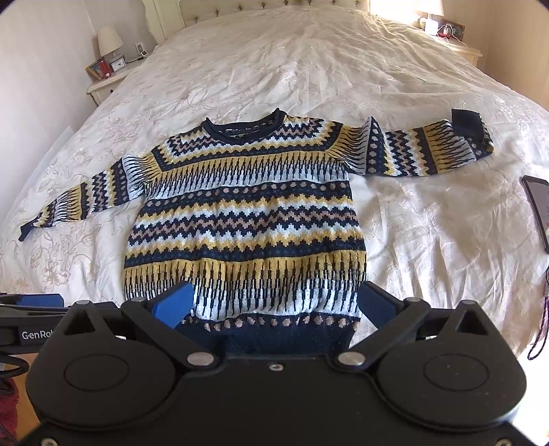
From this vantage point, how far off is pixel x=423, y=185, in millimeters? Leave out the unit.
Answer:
394
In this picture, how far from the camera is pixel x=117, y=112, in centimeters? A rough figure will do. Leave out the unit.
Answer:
71
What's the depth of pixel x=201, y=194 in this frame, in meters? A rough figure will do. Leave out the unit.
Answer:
0.44
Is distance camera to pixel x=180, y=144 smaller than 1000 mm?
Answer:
Yes
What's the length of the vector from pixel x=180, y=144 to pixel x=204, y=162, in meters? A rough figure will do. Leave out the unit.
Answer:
0.10
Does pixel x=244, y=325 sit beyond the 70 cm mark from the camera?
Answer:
No
